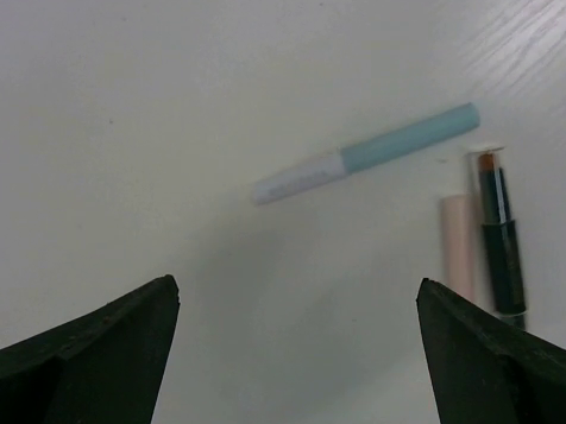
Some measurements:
**Question:** Is the camera closer to the spot at pixel (x=459, y=330) than to the spot at pixel (x=300, y=304)? Reply YES or NO.
**Answer:** YES

**Question:** Depth reading at the spot at pixel (x=169, y=362)?
**Answer:** 32 centimeters

**Question:** How far is it from the spot at pixel (x=169, y=362) over to the spot at pixel (x=233, y=278)?
**Answer:** 8 centimeters

**Question:** Please estimate how far the spot at pixel (x=127, y=76) lies from the spot at pixel (x=300, y=304).
**Answer:** 17 centimeters

**Question:** How far back from the lens is the spot at pixel (x=130, y=227)?
**Answer:** 30 centimeters

**Question:** Is the spot at pixel (x=164, y=215) more than 20 centimeters from where the picture was taken? Reply YES or NO.
**Answer:** YES

**Question:** What's the distance from my viewpoint to the spot at pixel (x=127, y=76)?
**Answer:** 28 centimeters

**Question:** What's the distance to the spot at pixel (x=233, y=278) from the camera position?
**Answer:** 29 centimeters

